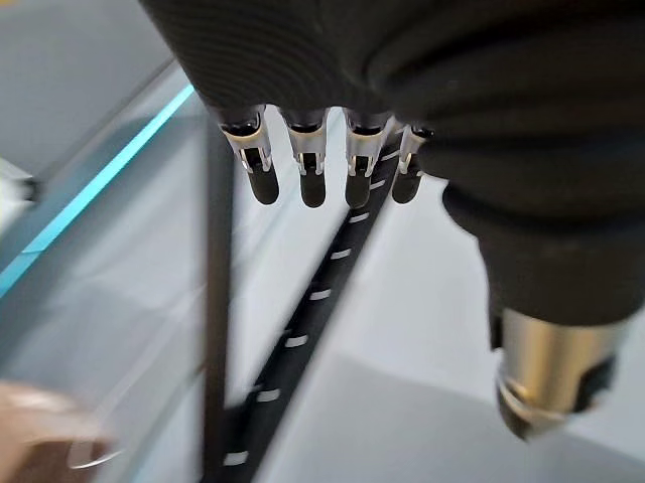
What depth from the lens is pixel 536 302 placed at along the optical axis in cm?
6.9

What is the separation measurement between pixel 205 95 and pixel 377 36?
0.05 meters

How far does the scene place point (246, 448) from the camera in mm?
241

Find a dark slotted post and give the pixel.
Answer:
[301, 331]

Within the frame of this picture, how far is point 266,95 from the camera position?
7.4cm

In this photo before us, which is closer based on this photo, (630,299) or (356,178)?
(630,299)

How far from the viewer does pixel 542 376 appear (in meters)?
0.09

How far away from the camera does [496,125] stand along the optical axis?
0.05m

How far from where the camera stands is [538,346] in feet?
0.27

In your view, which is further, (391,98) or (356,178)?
(356,178)

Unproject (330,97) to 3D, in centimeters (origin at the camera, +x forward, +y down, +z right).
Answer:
(7.5, -3.8, 0.0)

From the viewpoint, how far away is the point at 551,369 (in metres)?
0.09

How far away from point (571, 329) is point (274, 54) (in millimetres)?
88

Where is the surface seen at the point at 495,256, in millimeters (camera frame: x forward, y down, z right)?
(65, 1, 35)

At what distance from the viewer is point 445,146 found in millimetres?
56

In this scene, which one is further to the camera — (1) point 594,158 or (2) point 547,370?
(2) point 547,370

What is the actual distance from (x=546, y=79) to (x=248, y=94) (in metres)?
0.06
